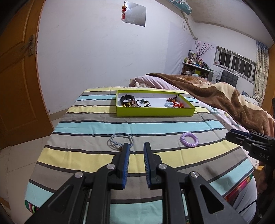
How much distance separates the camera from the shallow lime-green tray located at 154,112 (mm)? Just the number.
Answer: 322
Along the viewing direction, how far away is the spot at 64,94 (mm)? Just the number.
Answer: 1058
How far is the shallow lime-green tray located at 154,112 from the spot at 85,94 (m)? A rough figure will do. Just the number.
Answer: 0.33
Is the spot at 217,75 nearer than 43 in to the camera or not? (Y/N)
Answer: N
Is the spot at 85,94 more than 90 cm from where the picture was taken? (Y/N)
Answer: N
